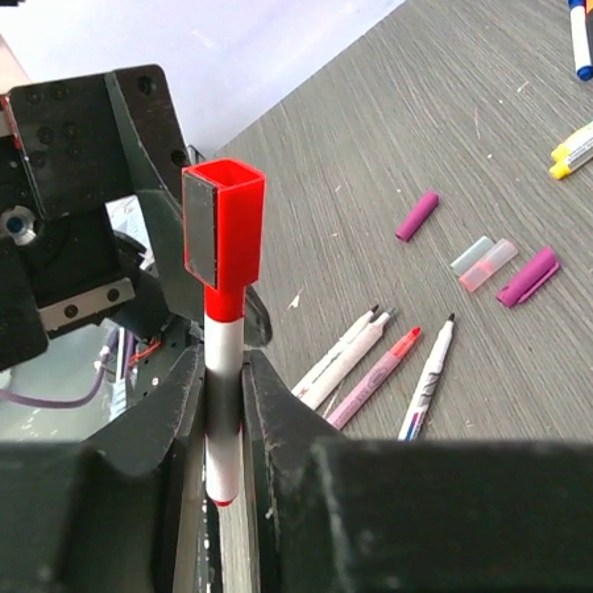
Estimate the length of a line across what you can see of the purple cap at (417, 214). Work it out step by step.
True span ≈ 4.4 cm
Edges: (399, 238), (435, 193)
Span in pixels = √((435 − 399)² + (238 − 193)²) = 58 px
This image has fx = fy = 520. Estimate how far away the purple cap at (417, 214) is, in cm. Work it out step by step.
Depth = focal length × true span / span in pixels = 520 × 4.4 / 58 = 39.4 cm
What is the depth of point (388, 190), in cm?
44.1
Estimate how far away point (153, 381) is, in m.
0.504
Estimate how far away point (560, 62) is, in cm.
38.5
